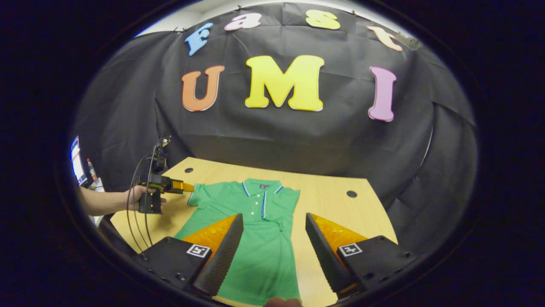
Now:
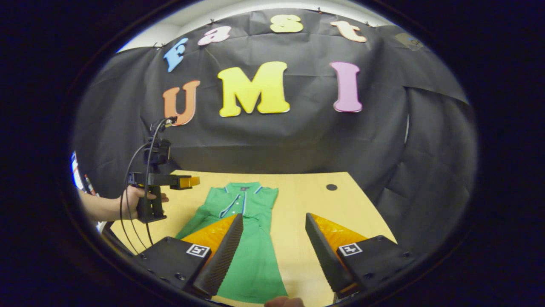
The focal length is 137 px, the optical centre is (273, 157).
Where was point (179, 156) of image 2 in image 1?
[194, 143]
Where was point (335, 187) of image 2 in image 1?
[355, 194]
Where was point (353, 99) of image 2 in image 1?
[387, 107]
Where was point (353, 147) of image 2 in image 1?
[377, 156]
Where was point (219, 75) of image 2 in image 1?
[248, 62]
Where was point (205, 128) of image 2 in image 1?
[226, 116]
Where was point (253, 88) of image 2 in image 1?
[286, 80]
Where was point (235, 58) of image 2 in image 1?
[267, 47]
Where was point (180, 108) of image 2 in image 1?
[200, 93]
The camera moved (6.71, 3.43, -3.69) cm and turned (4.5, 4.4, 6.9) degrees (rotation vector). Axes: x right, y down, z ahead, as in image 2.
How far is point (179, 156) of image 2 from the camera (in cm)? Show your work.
Same point in image 1: (194, 143)
Lens distortion: too large to triangulate
Depth by eye ≈ 73.0 cm
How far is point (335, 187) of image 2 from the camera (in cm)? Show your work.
Same point in image 1: (355, 194)
Lens distortion: too large to triangulate
Depth by eye ≈ 56.3 cm
